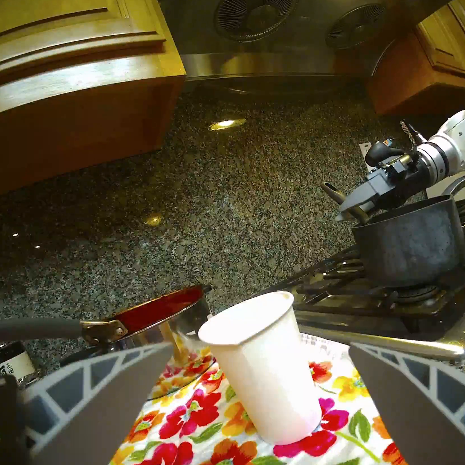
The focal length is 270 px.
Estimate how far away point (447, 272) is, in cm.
32.9
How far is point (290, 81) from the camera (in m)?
0.823
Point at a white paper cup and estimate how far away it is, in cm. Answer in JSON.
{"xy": [253, 338], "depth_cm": 18.3}
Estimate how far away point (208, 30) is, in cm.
56.7
